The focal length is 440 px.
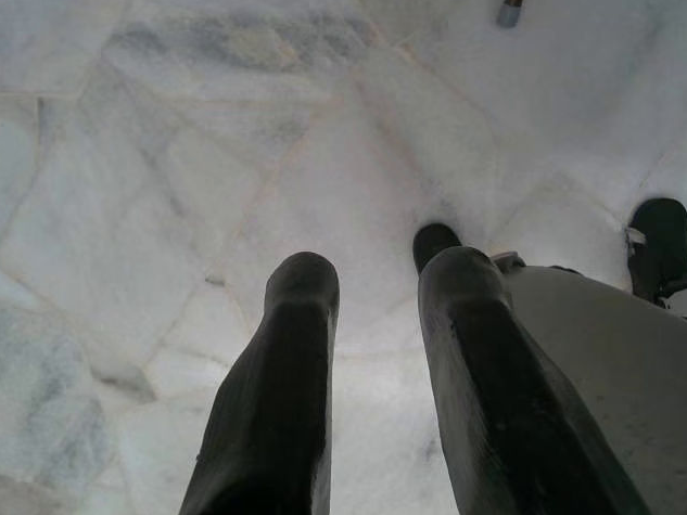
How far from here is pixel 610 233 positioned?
0.570 m

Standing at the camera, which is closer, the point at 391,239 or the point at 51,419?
the point at 391,239

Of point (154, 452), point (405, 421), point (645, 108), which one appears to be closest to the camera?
point (645, 108)

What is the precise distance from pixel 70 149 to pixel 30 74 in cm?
11.9

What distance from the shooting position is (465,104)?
0.567m

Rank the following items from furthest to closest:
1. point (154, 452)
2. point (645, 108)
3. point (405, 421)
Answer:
point (154, 452) → point (405, 421) → point (645, 108)

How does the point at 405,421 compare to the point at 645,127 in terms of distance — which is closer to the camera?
the point at 645,127

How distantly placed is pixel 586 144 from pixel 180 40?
560mm

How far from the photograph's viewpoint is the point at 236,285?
64.4 cm

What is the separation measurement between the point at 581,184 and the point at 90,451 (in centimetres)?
84.6

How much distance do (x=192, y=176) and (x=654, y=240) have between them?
2.054ft

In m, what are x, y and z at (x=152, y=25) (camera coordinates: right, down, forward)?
(-0.265, -0.322, 0.608)

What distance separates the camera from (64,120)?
25.44 inches

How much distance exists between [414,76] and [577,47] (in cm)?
20.4

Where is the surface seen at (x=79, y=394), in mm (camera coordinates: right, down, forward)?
(-423, 220, 707)

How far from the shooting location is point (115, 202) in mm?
652

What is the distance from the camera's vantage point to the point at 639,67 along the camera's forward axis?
0.538 m

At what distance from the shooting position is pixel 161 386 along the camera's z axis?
0.685 meters

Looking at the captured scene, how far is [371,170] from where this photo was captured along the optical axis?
594 mm

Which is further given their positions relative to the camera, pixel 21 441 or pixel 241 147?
pixel 21 441

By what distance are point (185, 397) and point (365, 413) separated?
0.917 feet

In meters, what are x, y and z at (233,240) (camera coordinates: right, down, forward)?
(-0.158, -0.025, 0.635)

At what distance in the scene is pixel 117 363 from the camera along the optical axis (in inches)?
27.14
